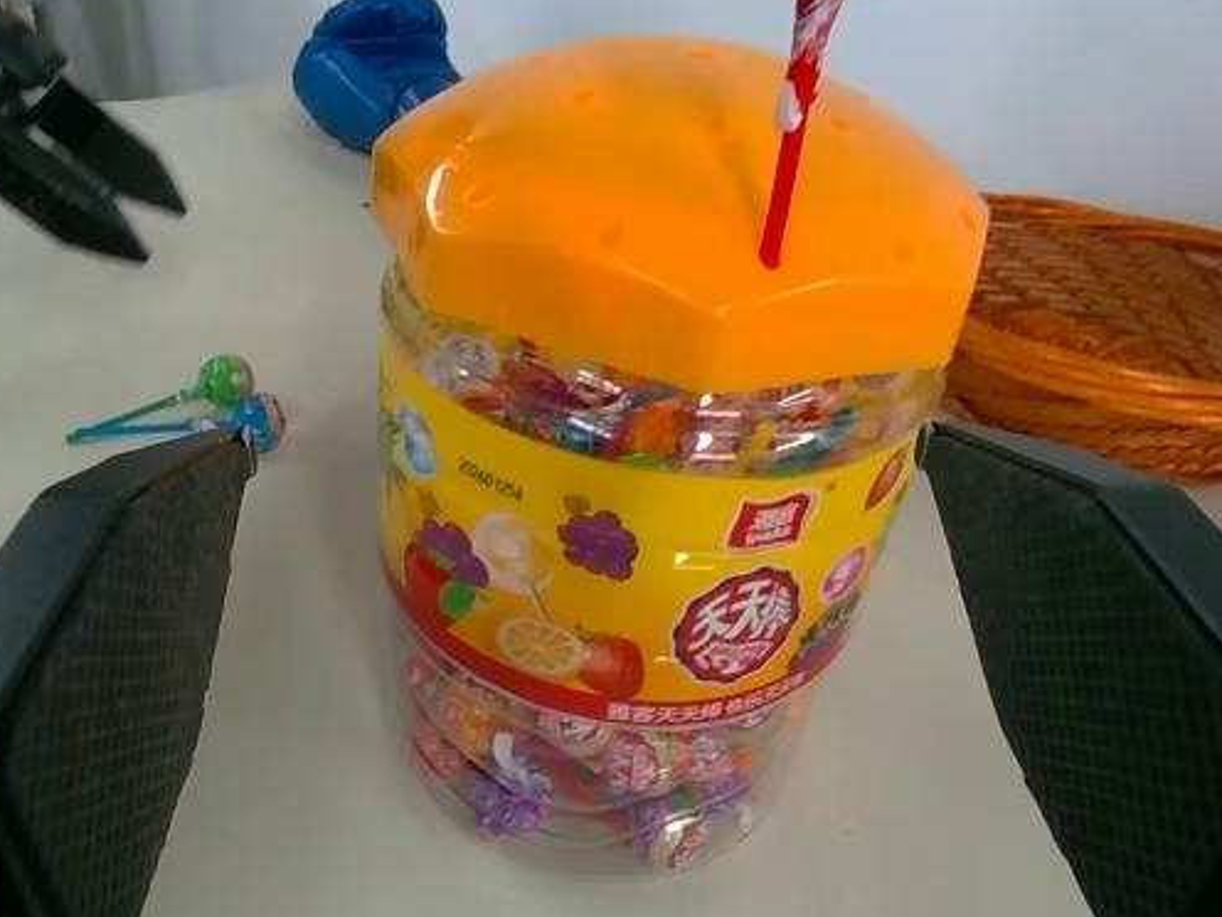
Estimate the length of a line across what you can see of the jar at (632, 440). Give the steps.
Actual size ≈ 21.9 cm
Edge pixels: (555, 841), (709, 42)
Size in the image = √((709 - 555)² + (841 - 42)²) = 814 px
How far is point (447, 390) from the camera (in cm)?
21.2
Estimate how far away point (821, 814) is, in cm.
30.2
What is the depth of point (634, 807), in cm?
26.4
